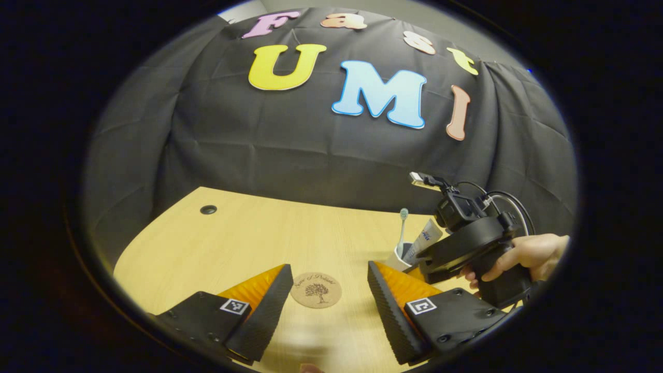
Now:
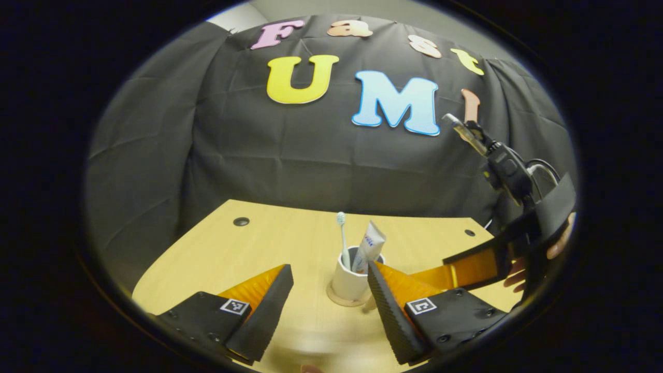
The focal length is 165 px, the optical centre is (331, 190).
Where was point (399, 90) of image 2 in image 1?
[384, 81]
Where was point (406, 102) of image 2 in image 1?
[391, 93]
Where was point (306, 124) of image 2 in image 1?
[284, 111]
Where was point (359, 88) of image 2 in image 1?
[343, 77]
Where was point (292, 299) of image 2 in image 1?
hidden
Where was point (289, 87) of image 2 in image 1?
[271, 73]
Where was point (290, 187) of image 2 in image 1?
[263, 176]
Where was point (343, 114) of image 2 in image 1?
[323, 102]
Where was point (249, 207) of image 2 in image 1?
[219, 196]
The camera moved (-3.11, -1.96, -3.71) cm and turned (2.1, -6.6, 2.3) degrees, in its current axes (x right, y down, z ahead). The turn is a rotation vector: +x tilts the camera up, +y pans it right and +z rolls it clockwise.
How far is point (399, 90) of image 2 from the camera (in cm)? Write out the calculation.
Match in image 1: (384, 81)
Lens distortion: too large to triangulate
Estimated depth ≈ 58.2 cm
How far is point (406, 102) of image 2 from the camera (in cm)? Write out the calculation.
Match in image 1: (391, 93)
Lens distortion: too large to triangulate
Estimated depth ≈ 59.7 cm
